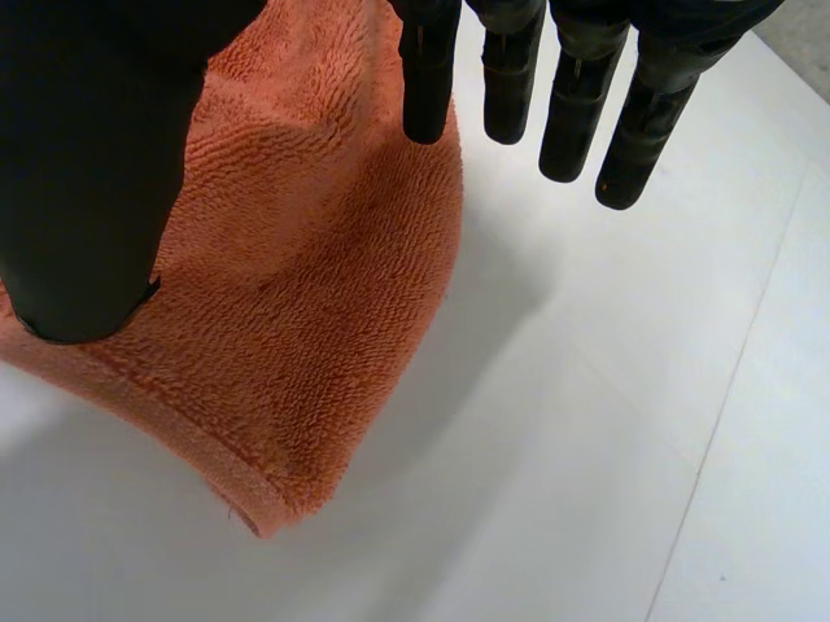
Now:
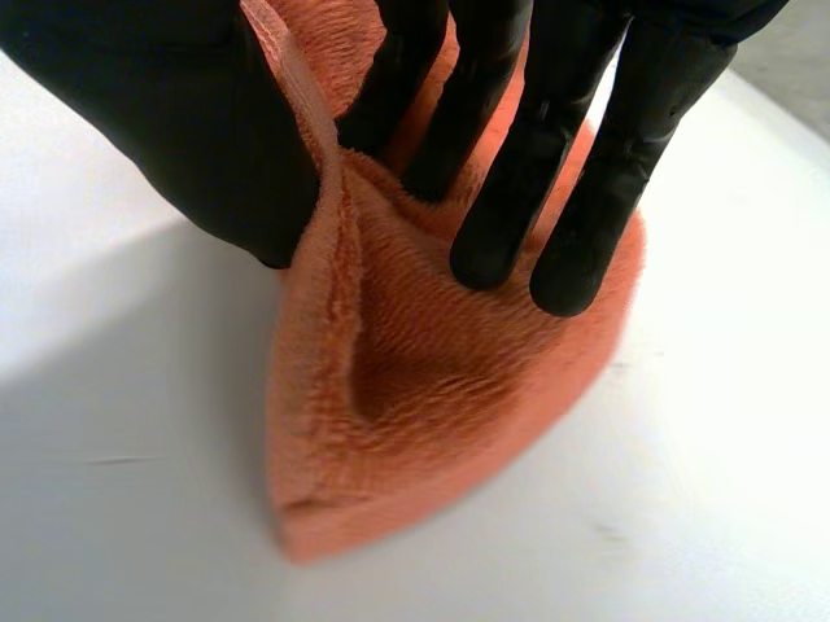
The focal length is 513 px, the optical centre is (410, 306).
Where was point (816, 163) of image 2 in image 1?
[763, 118]
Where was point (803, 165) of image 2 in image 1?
[742, 119]
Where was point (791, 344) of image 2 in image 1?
[606, 299]
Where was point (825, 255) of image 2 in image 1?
[707, 216]
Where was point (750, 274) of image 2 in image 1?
[593, 229]
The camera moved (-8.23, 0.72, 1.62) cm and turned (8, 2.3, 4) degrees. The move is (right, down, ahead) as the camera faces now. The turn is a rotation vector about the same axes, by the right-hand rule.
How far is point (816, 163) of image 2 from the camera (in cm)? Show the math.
In image 1: (763, 118)
Lens distortion: small
Without the rotation = (763, 118) rotated by (-8, -2.3, -4) degrees = (709, 178)
Disparity in x = 709 − 816 = -107 px
Pixels from centre = 709 − 410 = 299 px
Depth = (focal length × move right − pixels from centre × move ahead) ÷ disparity = (513 × (-8.23) − 299 × 1.62) ÷ (-107) = (-4221.99 − 484.38) ÷ (-107) = -4706.37 ÷ (-107) = 44.0 cm
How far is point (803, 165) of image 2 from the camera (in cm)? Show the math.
In image 1: (742, 119)
Lens distortion: small
Without the rotation = (742, 119) rotated by (-8, -2.3, -4) degrees = (690, 180)
Disparity in x = 690 − 803 = -113 px
Pixels from centre = 690 − 410 = 280 px
Depth = (focal length × move right − pixels from centre × move ahead) ÷ disparity = (513 × (-8.23) − 280 × 1.62) ÷ (-113) = (-4221.99 − 453.6) ÷ (-113) = -4675.59 ÷ (-113) = 41.4 cm
